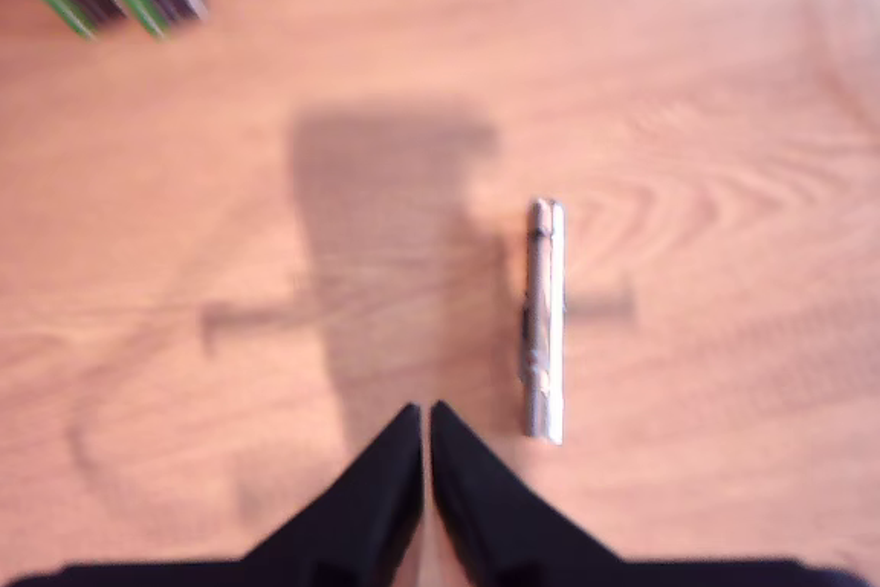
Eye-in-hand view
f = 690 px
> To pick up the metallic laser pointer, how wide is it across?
Roughly 1.8 centimetres.
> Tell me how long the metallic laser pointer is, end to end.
That's around 11.4 centimetres.
